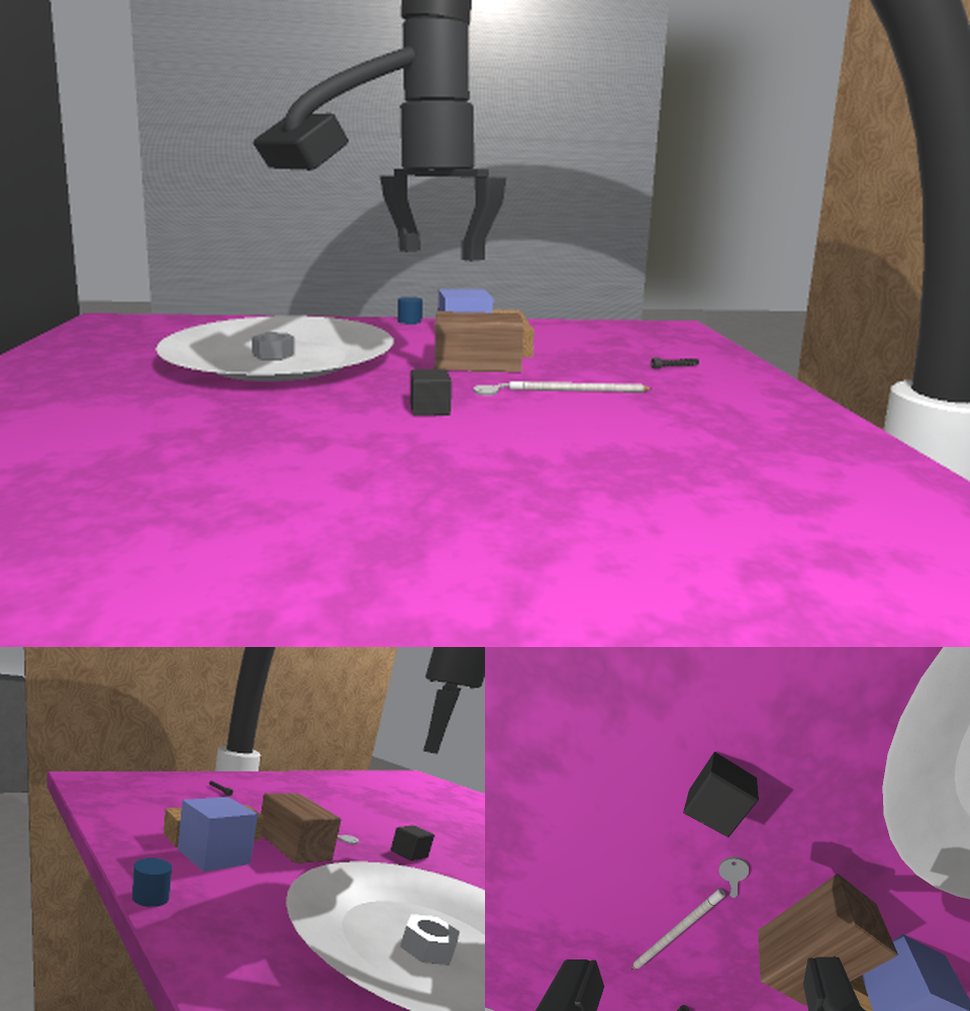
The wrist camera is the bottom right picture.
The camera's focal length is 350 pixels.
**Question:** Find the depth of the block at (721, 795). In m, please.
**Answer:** 0.206

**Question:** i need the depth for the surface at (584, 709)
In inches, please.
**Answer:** 8.4

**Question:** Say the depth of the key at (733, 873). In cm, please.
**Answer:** 27.9

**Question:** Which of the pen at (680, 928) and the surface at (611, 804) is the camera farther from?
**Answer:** pen at (680, 928)

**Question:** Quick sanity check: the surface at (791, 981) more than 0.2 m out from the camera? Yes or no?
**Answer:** Yes

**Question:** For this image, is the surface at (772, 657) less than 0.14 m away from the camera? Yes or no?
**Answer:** No

